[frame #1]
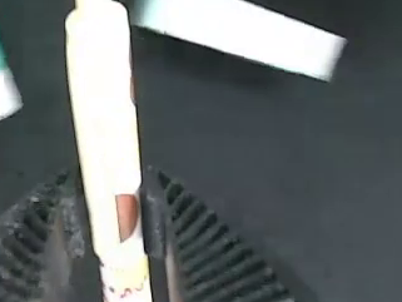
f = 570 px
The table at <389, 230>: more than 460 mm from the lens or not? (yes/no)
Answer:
no
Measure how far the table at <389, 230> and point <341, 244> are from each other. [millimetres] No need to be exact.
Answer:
I'd say 24 mm.
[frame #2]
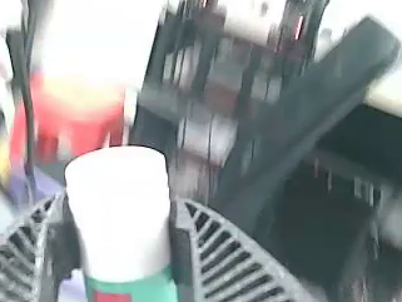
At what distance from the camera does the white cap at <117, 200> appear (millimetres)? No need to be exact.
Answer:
Roughly 114 mm.
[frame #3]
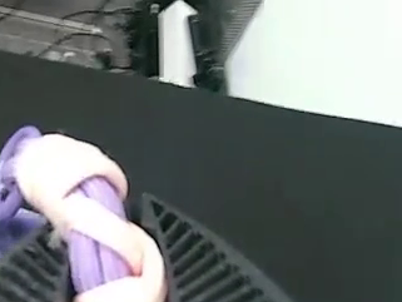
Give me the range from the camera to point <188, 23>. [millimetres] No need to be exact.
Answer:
It's roughly 1457 mm from the lens.
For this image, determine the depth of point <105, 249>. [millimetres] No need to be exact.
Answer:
The camera is 106 mm from point <105, 249>.
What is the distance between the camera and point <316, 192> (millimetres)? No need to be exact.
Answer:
487 mm from the camera.
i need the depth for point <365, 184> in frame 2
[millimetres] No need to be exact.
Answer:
Its depth is about 1742 mm.
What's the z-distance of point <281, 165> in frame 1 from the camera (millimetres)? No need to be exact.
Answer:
Depth: 226 mm.
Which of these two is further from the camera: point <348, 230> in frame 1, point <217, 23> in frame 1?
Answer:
Point <348, 230> in frame 1, by depth.
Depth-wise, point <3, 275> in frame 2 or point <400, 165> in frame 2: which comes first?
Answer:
That's point <3, 275> in frame 2.
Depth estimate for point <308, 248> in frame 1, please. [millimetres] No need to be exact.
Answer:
Looks like 240 mm.
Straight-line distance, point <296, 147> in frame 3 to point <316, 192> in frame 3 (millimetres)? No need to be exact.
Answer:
Best guess: 44 mm.
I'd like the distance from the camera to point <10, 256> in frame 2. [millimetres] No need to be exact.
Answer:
Roughly 104 mm.
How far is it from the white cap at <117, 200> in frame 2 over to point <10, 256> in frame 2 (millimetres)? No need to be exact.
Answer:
23 mm or so.
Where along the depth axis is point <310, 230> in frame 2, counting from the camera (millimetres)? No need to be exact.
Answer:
Around 1853 mm.
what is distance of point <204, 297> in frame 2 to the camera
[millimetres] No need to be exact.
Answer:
99 mm, roughly.
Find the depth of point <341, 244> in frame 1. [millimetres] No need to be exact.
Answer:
Around 246 mm.
